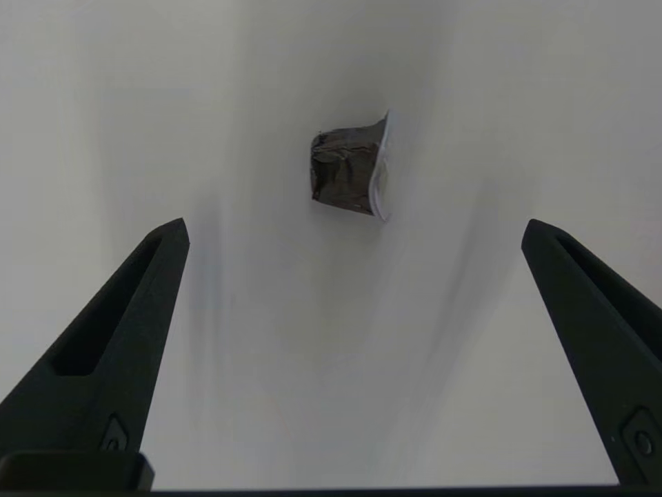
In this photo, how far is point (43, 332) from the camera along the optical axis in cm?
18.7

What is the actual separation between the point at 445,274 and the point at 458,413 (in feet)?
0.31

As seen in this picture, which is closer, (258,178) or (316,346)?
(258,178)

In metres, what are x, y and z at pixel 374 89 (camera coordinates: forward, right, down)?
(0.145, 0.014, -0.052)

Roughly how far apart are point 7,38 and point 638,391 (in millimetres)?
180

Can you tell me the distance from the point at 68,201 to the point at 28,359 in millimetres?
86

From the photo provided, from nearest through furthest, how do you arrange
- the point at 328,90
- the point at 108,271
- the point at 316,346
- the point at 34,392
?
the point at 34,392
the point at 328,90
the point at 108,271
the point at 316,346

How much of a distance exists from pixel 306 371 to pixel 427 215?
0.10 metres

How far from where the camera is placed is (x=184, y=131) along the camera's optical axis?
0.15 metres

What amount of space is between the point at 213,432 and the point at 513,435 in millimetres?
166

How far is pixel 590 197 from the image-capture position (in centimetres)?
17.3

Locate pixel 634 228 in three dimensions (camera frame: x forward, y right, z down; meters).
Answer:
(0.182, 0.125, -0.008)

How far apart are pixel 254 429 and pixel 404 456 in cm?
8.9

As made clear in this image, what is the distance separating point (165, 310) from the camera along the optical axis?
0.347 feet

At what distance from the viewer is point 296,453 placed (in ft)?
0.81

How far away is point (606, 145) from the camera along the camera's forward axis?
0.16 m

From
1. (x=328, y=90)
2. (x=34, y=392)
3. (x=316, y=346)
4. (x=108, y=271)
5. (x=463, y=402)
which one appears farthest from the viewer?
(x=463, y=402)

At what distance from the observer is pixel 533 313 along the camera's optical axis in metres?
0.20

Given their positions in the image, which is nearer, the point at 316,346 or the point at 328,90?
the point at 328,90

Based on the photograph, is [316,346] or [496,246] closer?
[496,246]

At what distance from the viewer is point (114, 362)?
0.246 feet

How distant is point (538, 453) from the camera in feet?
0.86

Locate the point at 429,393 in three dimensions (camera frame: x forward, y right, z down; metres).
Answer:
(0.226, 0.050, 0.074)
